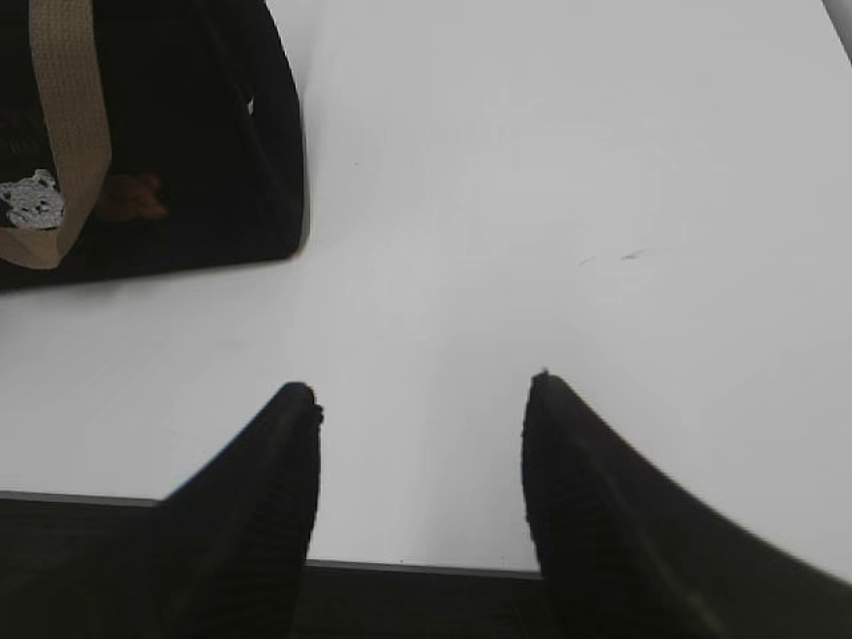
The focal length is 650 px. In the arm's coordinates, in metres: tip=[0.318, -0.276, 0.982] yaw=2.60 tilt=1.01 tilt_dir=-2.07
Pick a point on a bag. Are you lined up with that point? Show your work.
Bag: at (200, 99)
Spot straight below the gripper: (447, 608)
Gap right in the picture: about -0.108 m
Gap up in the picture: about 0.209 m
Picture right, in the arm's axes = (cos(yaw), sin(yaw)) = (cos(2.60), sin(2.60)) = (-0.857, 0.516)
Picture up, in the arm's axes = (-sin(yaw), cos(yaw)) = (-0.516, -0.857)
Move = gap right * picture right + gap up * picture up = -0.108 * (-0.857, 0.516) + 0.209 * (-0.516, -0.857) = (-0.015, -0.235) m
Target = tip + move = (0.318, -0.276) + (-0.015, -0.235) = (0.303, -0.511) m
Distance to move = sqrt((-0.015)^2 + (-0.235)^2) = 0.235 m
Lined up (within 0.02 m)? 0.235 >= 0.02, so no
